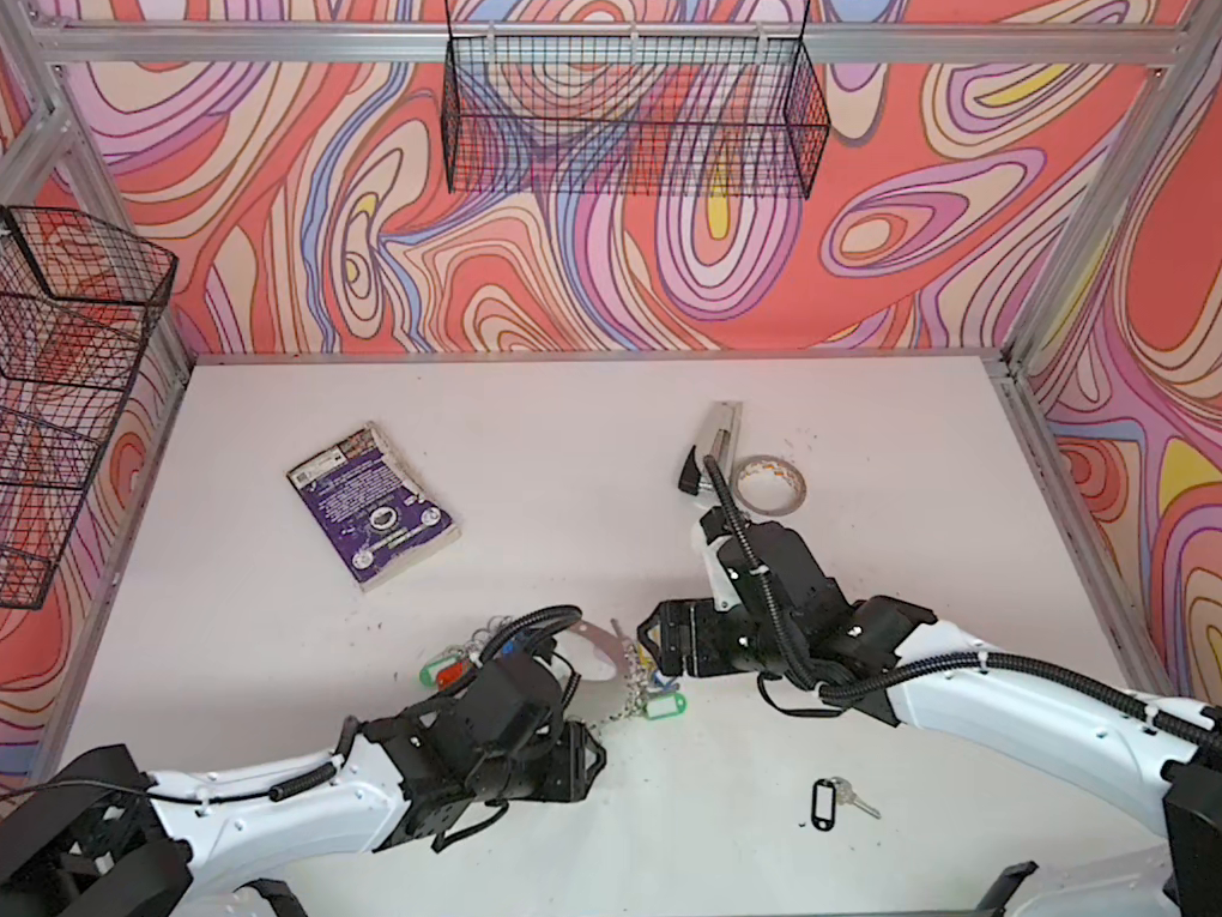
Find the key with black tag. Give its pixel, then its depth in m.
(827, 794), 0.856 m
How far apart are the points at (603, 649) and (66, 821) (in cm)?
59.0
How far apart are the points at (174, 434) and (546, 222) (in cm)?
56.7
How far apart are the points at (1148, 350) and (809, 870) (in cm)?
70.6
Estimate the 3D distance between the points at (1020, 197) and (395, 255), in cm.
80.0
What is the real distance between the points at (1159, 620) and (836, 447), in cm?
40.6
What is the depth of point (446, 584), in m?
1.007
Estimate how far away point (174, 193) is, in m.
1.070
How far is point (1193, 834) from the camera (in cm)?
43.3
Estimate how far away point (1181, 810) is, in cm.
43.3
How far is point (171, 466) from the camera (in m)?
1.130
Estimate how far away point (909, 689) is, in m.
0.581
